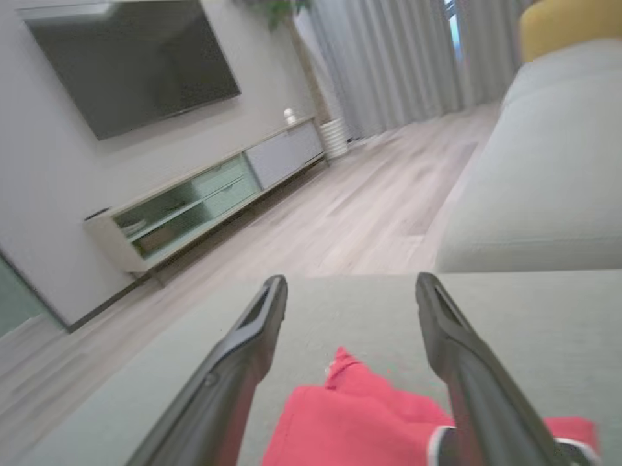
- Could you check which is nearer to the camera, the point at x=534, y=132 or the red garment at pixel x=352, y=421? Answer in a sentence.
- Comparing the point at x=534, y=132 and the red garment at pixel x=352, y=421, the smaller distance from the camera belongs to the red garment at pixel x=352, y=421.
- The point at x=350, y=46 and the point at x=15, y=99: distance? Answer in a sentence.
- Going straight from the point at x=350, y=46 to the point at x=15, y=99 covers 2.95 m.
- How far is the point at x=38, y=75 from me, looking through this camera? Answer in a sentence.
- The point at x=38, y=75 appears at a camera distance of 1.89 m.
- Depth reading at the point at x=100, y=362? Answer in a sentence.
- In camera coordinates, the point at x=100, y=362 has a depth of 1.48 m.
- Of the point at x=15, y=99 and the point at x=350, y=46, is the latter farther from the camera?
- Yes
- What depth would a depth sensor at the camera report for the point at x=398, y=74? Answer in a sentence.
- The depth at the point at x=398, y=74 is 3.41 m.
